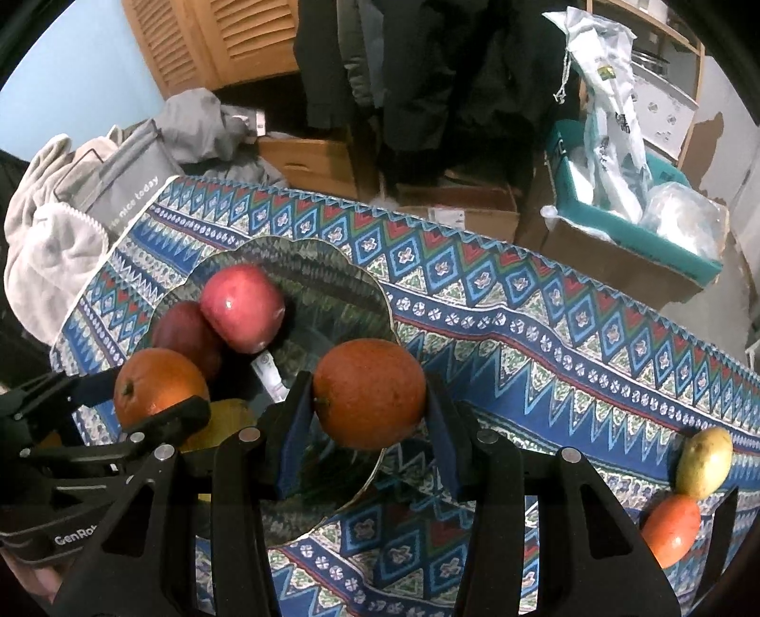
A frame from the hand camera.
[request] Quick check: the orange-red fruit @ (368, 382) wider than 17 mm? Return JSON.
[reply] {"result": true}
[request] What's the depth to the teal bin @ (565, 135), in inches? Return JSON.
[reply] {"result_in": 14.1}
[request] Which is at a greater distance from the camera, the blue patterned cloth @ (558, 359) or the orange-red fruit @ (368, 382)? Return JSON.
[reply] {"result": "blue patterned cloth"}
